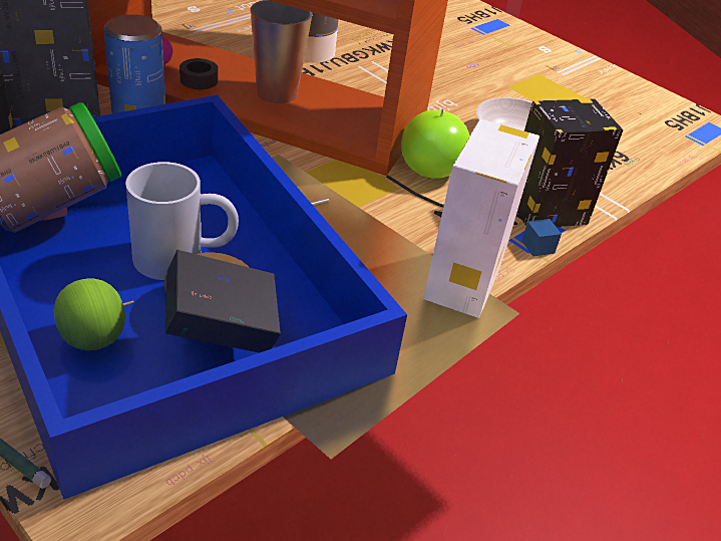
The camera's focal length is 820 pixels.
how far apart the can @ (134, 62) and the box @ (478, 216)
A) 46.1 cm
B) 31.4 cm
A

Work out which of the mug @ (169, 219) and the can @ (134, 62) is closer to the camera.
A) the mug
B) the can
A

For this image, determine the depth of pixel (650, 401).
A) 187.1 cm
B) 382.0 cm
A

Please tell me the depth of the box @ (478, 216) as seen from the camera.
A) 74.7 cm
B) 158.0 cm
A

